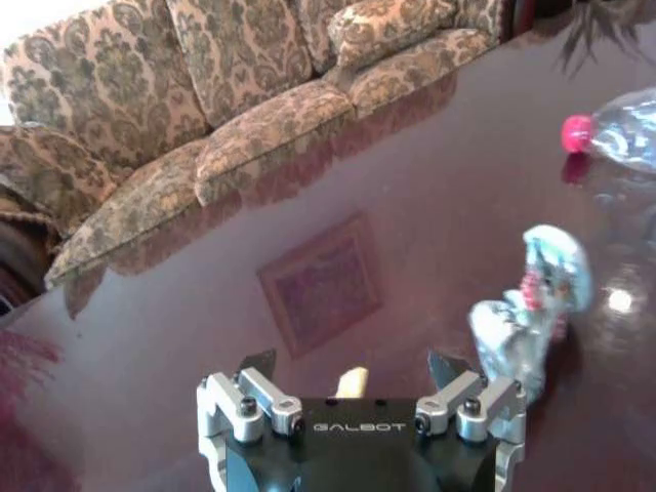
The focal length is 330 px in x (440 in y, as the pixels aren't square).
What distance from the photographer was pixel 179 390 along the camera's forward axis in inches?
14.35

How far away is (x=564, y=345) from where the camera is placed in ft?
0.810

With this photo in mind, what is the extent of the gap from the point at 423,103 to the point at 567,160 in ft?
1.183

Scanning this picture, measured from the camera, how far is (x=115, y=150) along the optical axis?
1.458 m

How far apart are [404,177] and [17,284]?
4.106 feet

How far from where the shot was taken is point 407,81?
1.083 meters

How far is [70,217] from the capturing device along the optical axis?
1147 mm

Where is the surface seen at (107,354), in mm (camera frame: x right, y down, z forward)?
(-317, 109, 471)

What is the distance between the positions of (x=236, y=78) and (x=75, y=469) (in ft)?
4.528

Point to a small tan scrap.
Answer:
(352, 382)

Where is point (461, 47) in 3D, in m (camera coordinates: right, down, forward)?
(0.435, -0.506, 1.095)

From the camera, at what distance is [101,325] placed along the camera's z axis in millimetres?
536

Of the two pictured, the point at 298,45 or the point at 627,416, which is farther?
the point at 298,45

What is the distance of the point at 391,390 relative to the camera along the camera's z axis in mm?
272

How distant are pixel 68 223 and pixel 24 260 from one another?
0.145 metres

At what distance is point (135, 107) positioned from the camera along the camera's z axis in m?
1.446

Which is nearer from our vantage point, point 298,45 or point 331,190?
point 331,190

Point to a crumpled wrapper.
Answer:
(533, 309)

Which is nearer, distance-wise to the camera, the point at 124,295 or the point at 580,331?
the point at 580,331
